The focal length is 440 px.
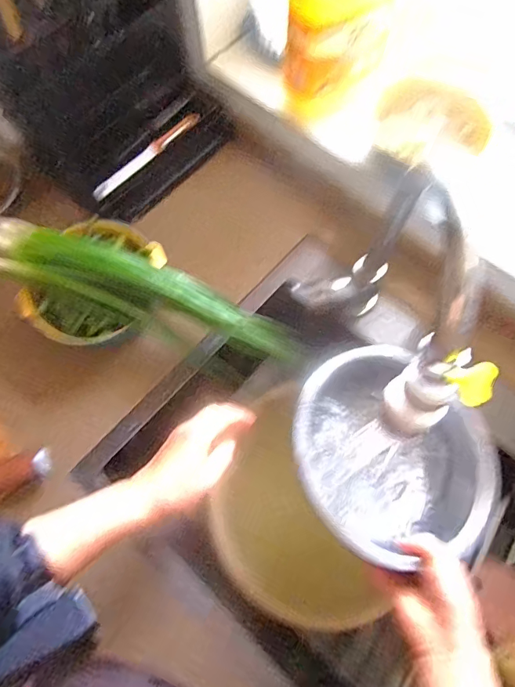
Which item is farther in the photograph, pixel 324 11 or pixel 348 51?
pixel 348 51

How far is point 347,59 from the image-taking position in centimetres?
51.6

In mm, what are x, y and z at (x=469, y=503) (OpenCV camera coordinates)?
(232, 172, 499)

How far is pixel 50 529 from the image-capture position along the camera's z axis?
0.359m

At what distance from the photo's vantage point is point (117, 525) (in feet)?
1.245

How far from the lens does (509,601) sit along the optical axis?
0.587 m

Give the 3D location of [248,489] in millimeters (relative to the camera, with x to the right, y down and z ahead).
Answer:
(-11, 199, 637)

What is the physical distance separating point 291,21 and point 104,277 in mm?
367

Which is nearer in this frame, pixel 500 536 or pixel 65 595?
pixel 65 595

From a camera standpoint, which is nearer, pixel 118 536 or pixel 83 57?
pixel 118 536

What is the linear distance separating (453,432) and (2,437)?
54.4cm

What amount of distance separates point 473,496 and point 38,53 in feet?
2.353

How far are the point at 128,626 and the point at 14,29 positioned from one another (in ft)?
2.060

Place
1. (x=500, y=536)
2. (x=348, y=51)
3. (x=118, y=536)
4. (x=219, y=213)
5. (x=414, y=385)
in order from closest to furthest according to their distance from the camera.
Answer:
(x=414, y=385)
(x=118, y=536)
(x=348, y=51)
(x=500, y=536)
(x=219, y=213)

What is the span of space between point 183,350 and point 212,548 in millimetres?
265

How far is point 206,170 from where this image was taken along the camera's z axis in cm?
68.9

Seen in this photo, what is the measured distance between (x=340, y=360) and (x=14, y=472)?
0.385 m

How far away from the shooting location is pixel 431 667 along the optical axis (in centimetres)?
38.1

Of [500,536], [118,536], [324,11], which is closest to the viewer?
[118,536]

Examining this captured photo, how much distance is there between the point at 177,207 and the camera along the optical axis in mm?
685

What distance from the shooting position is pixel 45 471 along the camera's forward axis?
51.5cm

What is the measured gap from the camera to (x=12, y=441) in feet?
1.797

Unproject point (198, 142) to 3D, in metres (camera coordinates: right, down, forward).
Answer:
(-0.091, -0.312, 0.660)
